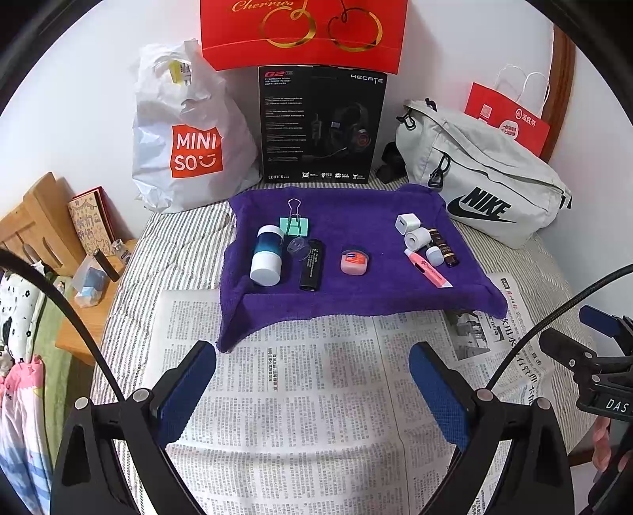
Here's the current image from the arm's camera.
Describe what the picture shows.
Two dark grippers with blue pads reach toward a newspaper-covered surface where small items sit on a purple cloth, with bags and a black box behind them.
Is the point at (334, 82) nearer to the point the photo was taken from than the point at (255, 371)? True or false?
False
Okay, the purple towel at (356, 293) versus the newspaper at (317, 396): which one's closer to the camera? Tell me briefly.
The newspaper is nearer the lens.
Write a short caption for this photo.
Small items on a purple cloth
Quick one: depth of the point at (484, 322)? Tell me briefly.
Around 272 millimetres.
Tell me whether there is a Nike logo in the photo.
Yes, there is a Nike logo on a white bag.
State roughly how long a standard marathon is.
About 42.2 kilometres
